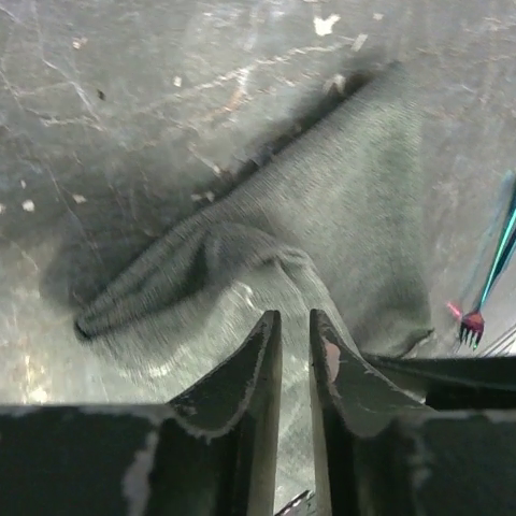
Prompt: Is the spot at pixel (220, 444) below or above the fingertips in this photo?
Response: Below

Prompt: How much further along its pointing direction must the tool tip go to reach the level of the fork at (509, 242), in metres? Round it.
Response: Approx. 0.24 m

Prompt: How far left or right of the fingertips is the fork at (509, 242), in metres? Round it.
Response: Right: 0.22 m

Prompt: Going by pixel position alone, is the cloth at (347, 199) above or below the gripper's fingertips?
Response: Above

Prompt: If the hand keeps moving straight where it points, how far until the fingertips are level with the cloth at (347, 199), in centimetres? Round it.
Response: Approx. 8 cm

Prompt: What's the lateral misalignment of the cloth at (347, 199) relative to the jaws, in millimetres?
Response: Right: 25 mm

